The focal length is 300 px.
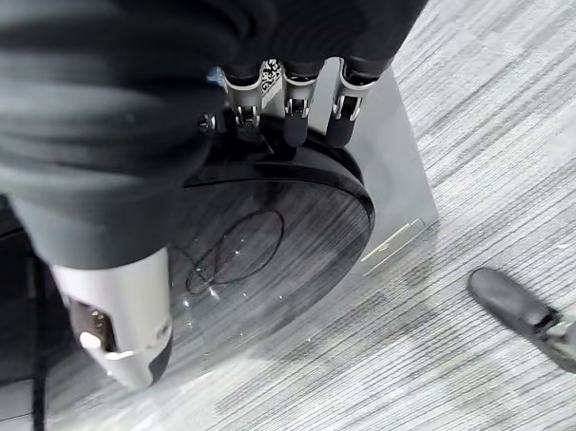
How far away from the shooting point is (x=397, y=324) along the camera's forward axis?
1.952 ft

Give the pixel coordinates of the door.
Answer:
[271, 231]

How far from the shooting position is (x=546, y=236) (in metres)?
0.514

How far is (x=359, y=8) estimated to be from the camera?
67 millimetres

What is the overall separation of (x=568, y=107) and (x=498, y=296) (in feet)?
1.091

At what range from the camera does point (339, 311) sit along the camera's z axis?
652mm

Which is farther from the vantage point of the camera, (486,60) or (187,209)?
(486,60)

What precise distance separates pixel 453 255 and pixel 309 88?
0.536 m

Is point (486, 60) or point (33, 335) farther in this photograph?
point (486, 60)

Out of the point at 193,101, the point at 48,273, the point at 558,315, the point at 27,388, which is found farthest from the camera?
the point at 558,315

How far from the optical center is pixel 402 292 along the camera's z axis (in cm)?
59.6

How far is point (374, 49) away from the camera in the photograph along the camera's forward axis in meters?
0.085

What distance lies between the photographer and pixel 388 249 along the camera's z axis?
61.7 cm

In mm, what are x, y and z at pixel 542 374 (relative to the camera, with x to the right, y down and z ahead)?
(419, 263, 502)

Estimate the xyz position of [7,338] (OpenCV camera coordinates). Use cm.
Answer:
(-16.7, 7.3, 16.8)

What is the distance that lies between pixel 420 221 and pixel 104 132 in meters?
0.615

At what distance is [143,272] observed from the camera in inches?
2.84

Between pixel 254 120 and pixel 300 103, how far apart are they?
0.077ft
